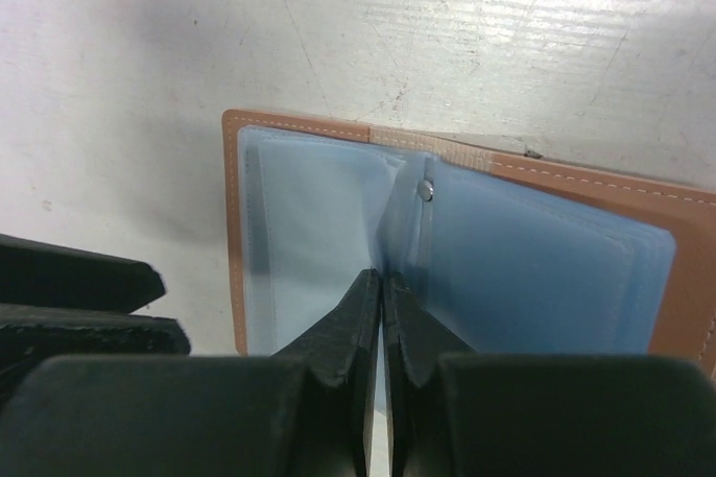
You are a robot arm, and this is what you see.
fingertip-to-small rivet at pixel [426, 190] lateral offset - Right: 1.4 cm.
the small rivet at pixel [426, 190] forward separation from the fingertips along the tool axis - 1.3 cm.
